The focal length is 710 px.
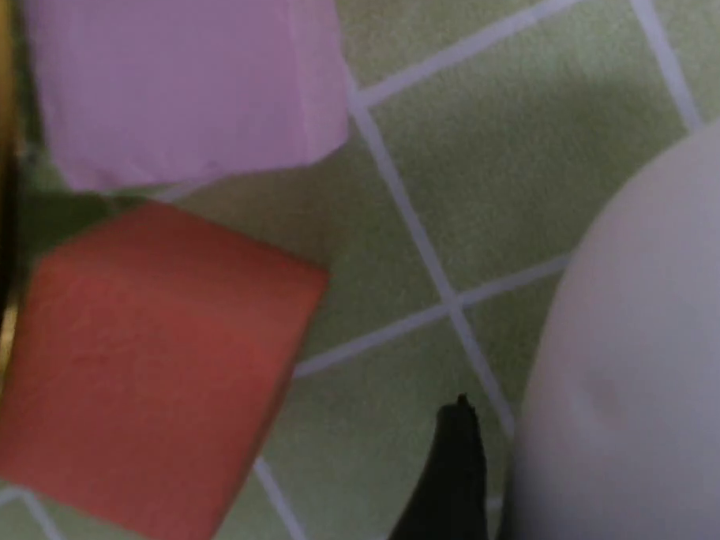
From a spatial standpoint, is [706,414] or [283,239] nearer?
[706,414]

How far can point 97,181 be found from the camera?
11.0 cm

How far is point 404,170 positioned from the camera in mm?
136

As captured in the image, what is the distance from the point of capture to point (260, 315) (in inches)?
4.45

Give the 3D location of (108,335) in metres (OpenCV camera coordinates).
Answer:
(-0.038, 0.010, 0.112)

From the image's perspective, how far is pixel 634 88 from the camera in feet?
0.415

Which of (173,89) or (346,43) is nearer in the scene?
(173,89)

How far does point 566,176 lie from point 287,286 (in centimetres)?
5.5

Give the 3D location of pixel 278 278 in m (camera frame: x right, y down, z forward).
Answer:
(-0.015, 0.002, 0.129)

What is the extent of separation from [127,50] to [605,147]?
8.2 cm

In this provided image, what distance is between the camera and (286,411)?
0.150m

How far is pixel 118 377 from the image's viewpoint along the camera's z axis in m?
0.113

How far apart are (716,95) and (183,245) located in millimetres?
97

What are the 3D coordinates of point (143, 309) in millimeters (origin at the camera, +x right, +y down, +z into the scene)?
(-33, 6, 110)

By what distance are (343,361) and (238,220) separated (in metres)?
0.035

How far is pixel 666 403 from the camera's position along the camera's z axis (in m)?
0.087

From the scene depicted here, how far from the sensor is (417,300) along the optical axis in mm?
141

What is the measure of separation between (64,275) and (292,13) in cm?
5.2

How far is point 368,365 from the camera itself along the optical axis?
14.5 centimetres

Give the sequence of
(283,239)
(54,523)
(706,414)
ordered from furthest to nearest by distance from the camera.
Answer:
(54,523) > (283,239) > (706,414)

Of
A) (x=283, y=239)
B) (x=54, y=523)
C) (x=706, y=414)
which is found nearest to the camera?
(x=706, y=414)

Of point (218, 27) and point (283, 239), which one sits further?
point (283, 239)

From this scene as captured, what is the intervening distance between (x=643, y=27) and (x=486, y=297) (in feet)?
0.182
